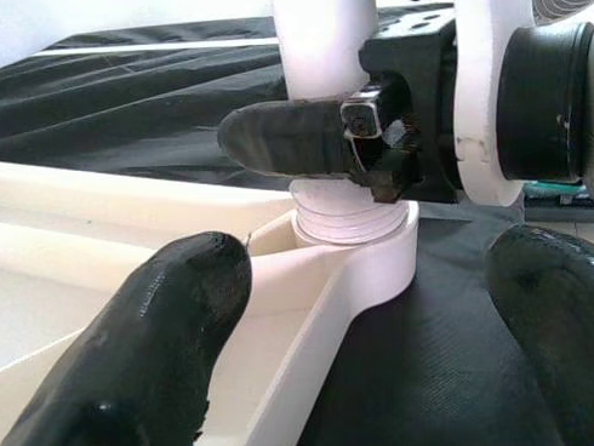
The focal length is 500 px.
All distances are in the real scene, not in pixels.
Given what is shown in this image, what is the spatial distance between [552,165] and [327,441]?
0.390ft

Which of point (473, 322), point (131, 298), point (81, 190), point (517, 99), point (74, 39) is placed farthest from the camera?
point (74, 39)

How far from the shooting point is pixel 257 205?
0.816ft

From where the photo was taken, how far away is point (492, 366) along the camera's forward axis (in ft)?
0.61

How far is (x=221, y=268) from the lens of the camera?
0.287ft

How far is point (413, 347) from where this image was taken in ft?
0.66

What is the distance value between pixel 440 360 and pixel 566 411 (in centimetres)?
12.8

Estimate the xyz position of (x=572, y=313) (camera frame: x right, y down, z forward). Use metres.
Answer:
(0.041, 0.013, 0.069)

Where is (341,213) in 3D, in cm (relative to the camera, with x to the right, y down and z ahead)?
(1.8, -0.4, 20.0)

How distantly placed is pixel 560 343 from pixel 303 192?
0.456 feet

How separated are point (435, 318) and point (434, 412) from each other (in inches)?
1.87

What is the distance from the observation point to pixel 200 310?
0.08m

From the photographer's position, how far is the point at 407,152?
14.8 centimetres

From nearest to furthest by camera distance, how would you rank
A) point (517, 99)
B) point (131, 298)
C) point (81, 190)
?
point (131, 298), point (517, 99), point (81, 190)

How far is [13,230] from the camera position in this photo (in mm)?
267

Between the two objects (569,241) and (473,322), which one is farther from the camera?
(473,322)

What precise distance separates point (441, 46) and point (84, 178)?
0.25m

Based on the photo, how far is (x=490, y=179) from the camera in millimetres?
138

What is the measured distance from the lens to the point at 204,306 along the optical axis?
0.258 feet

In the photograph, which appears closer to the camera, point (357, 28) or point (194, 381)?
point (194, 381)

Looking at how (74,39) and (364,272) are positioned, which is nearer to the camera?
(364,272)

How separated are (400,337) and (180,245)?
141 millimetres

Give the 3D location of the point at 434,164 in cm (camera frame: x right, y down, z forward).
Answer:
(4.2, -1.8, 14.7)
